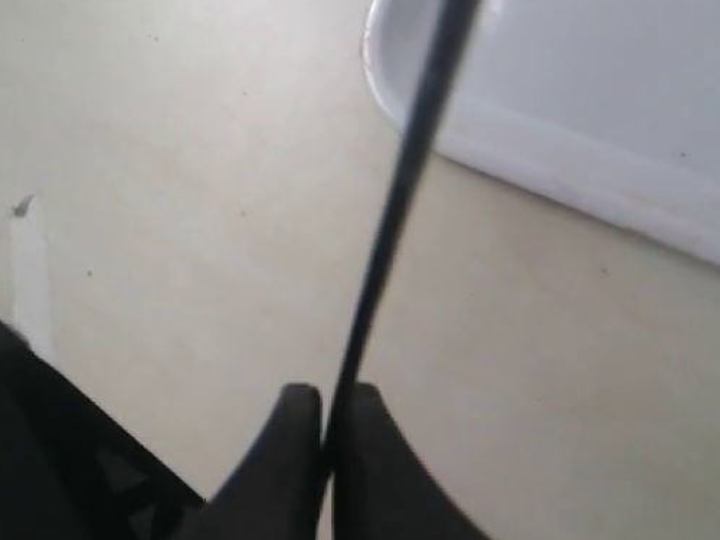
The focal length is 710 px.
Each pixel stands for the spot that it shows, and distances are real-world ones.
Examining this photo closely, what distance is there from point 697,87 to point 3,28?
254mm

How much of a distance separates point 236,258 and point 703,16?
151 mm

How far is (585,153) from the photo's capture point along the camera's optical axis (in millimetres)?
187

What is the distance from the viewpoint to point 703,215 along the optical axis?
175 mm

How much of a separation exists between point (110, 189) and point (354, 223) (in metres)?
0.101

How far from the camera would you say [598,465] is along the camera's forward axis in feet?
0.630

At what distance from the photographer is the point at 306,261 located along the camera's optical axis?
0.226m

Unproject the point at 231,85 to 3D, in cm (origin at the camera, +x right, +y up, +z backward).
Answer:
(-4.3, 6.2, -23.5)

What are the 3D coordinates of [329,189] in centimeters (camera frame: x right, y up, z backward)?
(-1.0, 2.5, -22.2)

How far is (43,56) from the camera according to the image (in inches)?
10.68

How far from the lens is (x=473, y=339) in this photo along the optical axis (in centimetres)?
20.4

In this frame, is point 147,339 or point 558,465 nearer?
point 558,465

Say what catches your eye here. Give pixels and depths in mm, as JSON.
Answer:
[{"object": "rod", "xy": [411, 172], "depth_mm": 207}]

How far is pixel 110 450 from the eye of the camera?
0.311 m

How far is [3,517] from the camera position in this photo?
29.6 cm

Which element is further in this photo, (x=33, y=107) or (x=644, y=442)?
(x=33, y=107)

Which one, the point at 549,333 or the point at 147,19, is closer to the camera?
the point at 549,333
